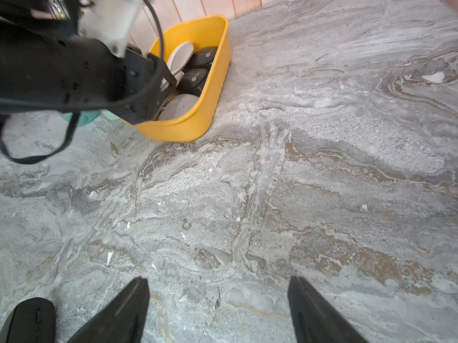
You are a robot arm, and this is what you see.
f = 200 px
Prompt: If an object sitting exactly at the photo's centre swapped places with the black mouse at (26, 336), which way would the black mouse move, left or right?
Response: right

Prompt: If a hook dragged the black mouse horizontally until it reached the nearer side edge of the picture, would it move right or left?
Response: left

